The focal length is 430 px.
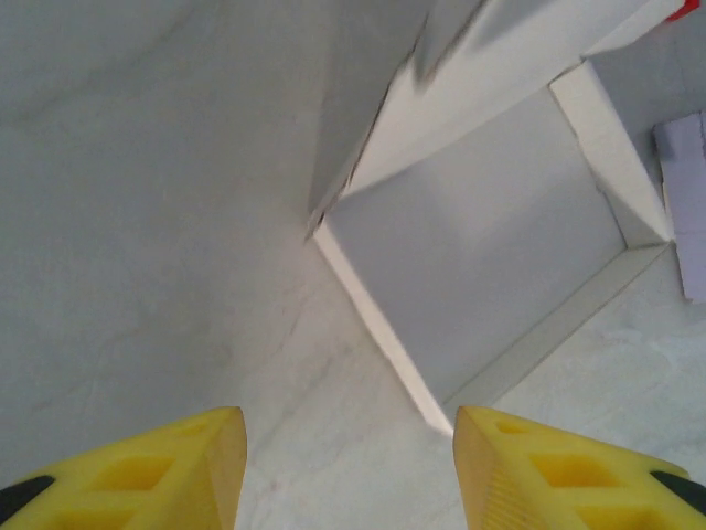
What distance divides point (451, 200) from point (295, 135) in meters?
0.100

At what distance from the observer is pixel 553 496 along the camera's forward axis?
0.058m

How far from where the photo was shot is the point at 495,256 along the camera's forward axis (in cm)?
26.8

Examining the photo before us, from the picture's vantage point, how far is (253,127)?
8.71 inches

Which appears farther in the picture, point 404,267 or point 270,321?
point 404,267

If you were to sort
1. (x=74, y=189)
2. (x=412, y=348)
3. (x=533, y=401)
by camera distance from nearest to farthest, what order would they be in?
(x=74, y=189) < (x=412, y=348) < (x=533, y=401)

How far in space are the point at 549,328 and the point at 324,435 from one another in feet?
0.524

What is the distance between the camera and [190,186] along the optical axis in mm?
210

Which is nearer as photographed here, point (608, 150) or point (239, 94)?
point (239, 94)

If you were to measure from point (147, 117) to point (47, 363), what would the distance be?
0.120m

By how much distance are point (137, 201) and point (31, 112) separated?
0.187 feet

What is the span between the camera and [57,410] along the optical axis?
18.7 cm

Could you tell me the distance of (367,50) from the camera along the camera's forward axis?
0.245m

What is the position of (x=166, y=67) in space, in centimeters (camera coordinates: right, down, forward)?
(-8.8, -9.6, 20.8)

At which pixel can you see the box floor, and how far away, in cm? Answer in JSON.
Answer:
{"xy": [485, 254], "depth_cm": 26.5}

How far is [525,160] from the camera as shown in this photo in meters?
0.279

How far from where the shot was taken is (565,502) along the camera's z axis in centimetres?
5.7

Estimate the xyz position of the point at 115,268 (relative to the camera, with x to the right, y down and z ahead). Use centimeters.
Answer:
(-10.6, 0.1, 19.7)
